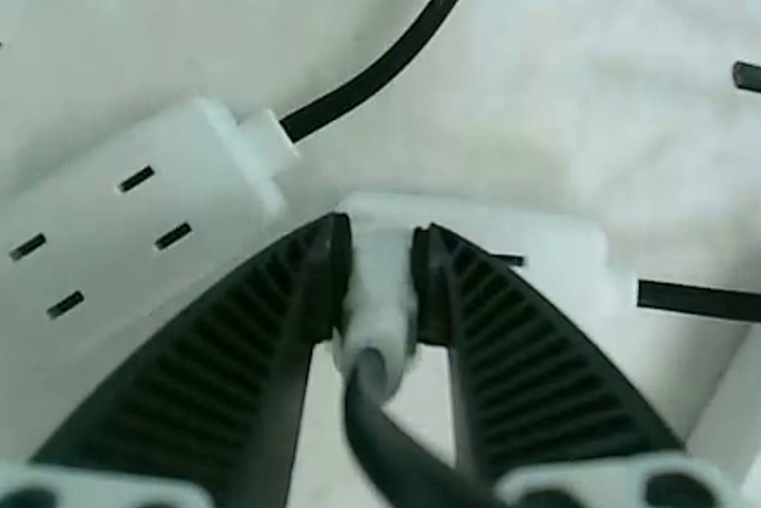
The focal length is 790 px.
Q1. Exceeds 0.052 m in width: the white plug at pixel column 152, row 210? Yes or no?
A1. No.

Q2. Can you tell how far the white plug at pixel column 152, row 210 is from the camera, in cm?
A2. Approx. 13.6 cm.

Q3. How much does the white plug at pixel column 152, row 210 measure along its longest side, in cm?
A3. Approx. 5.4 cm.

